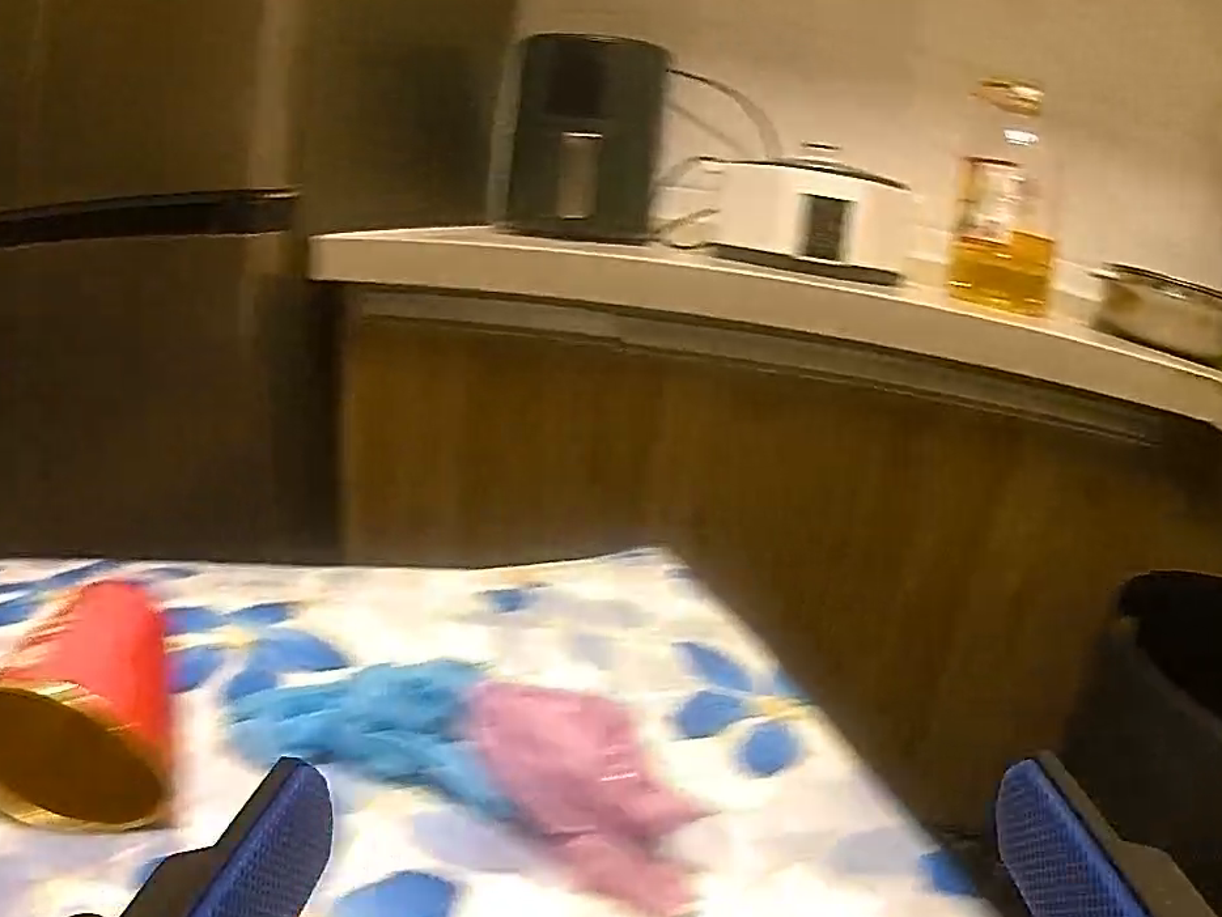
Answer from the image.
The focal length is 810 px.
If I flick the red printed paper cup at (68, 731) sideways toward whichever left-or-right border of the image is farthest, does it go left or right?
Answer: right
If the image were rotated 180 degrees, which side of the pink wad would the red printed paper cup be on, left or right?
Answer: right
